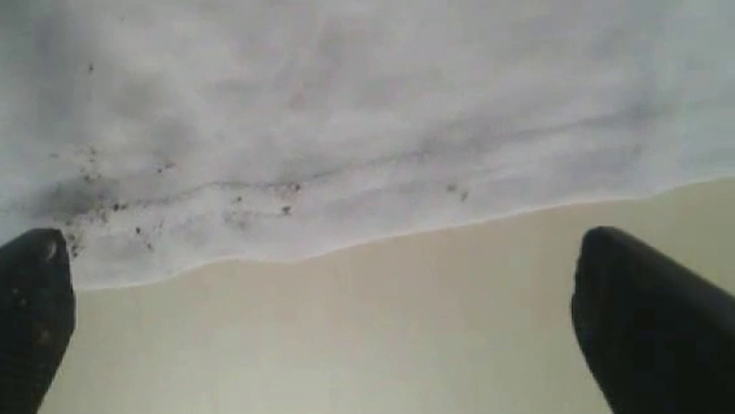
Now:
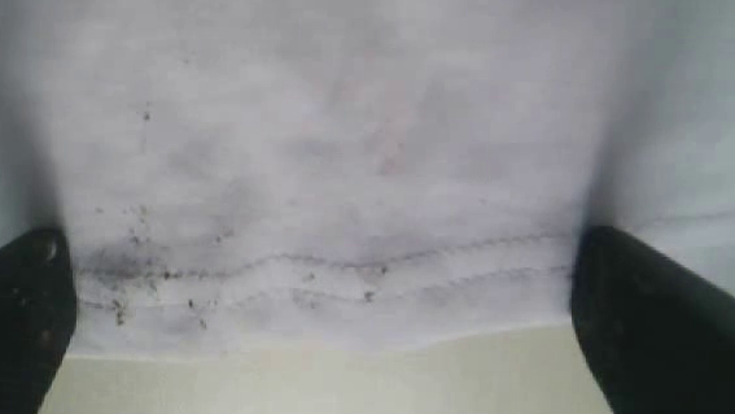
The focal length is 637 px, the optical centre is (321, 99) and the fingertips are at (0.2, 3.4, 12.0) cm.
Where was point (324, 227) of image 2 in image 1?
[246, 155]
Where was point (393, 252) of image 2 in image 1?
[304, 172]
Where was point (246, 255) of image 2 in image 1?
[184, 183]
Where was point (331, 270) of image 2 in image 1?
[254, 191]
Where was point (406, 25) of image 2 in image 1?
out of view
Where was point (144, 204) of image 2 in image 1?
[93, 146]
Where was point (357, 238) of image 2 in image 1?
[274, 162]
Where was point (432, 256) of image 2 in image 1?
[336, 174]
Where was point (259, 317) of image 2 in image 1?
[198, 237]
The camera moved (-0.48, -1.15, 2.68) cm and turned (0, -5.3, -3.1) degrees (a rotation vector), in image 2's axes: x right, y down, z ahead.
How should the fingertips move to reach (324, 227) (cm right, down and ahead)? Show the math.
Same point in image 1: (246, 155)
Lens distortion: small
Corrected for the turn = (246, 155) rotated by (0, 5.3, 3.1) degrees = (302, 152)
Parallax in y = 152 - 227 = -75 px
Pixels from centre = 152 - 99 = 53 px
Depth = (focal length * move down - pixels from centre * move ahead) / parallax = (637 * (-1.15) - 53 * 2.68) / (-75) = (-732.55 - 142.04) / (-75) = -874.59 / (-75) = 11.7 cm
Right of the camera = (x - centre x) * depth / focal length = (324 - 321) * 11.7 / 637 = 0.1 cm
Down from the camera = (y - centre y) * depth / focal length = (227 - 99) * 11.7 / 637 = 2.4 cm
From the fingertips = (right, down, depth) - fingertips = (0.1, 2.4, 11.7) - (0.2, 3.4, 12.0) = (-0.1, -1.0, -0.3) cm
Is that point where the fingertips would close? maybe
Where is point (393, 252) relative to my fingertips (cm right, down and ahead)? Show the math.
Same point in image 1: (304, 172)
Lens distortion: small
Corrected for the turn = (304, 172) rotated by (0, 5.3, 3.1) degrees = (359, 173)
Parallax in y = 173 - 252 = -79 px
Pixels from centre = 173 - 99 = 74 px
Depth = (focal length * move down - pixels from centre * move ahead) / parallax = (637 * (-1.15) - 74 * 2.68) / (-79) = (-732.55 - 198.32) / (-79) = -930.87 / (-79) = 11.8 cm
Right of the camera = (x - centre x) * depth / focal length = (393 - 321) * 11.8 / 637 = 1.3 cm
Down from the camera = (y - centre y) * depth / focal length = (252 - 99) * 11.8 / 637 = 2.8 cm
From the fingertips = (right, down, depth) - fingertips = (1.3, 2.8, 11.8) - (0.2, 3.4, 12.0) = (1.1, -0.6, -0.2) cm
Is that point where the fingertips would close? yes
